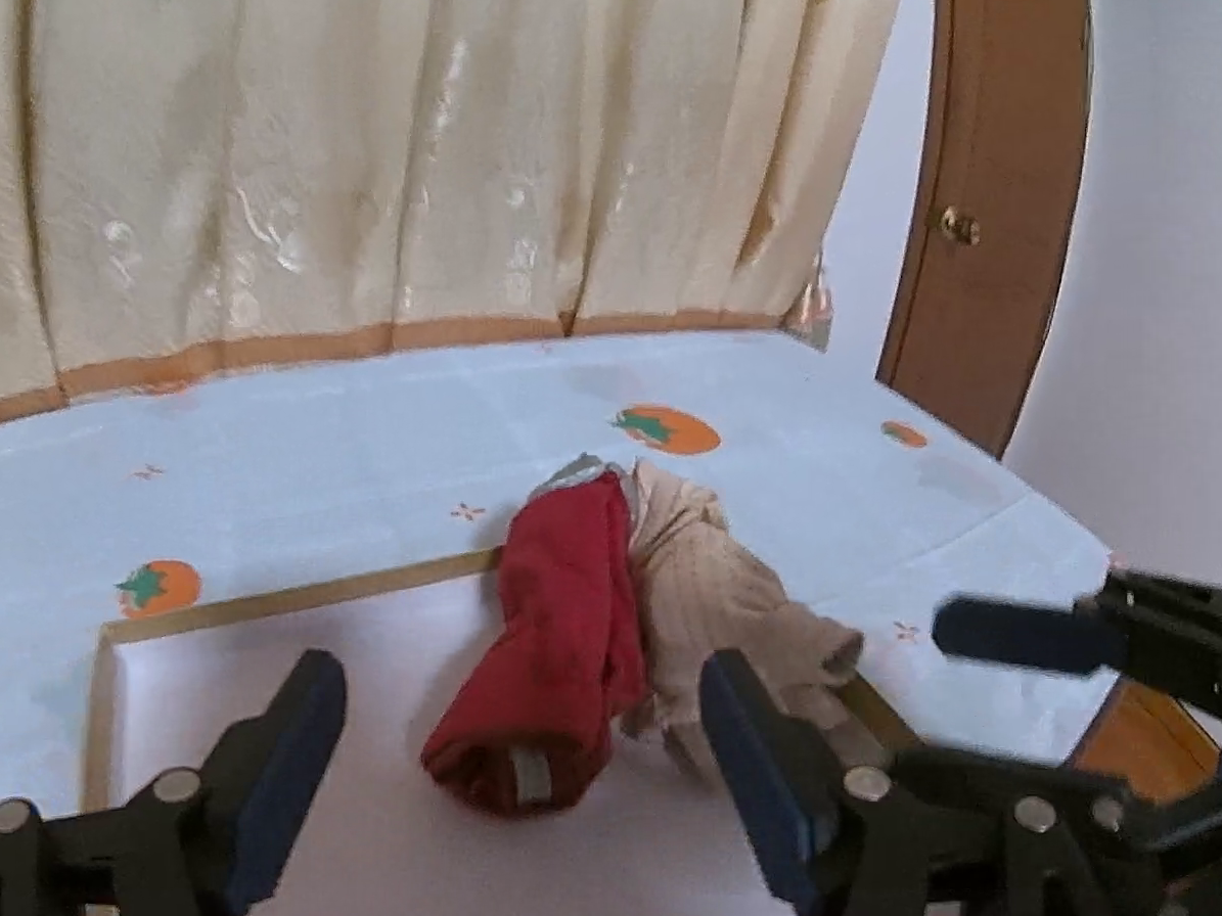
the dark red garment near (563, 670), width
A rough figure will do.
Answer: roughly 2 inches
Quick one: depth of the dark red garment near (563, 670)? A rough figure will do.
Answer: roughly 8 inches
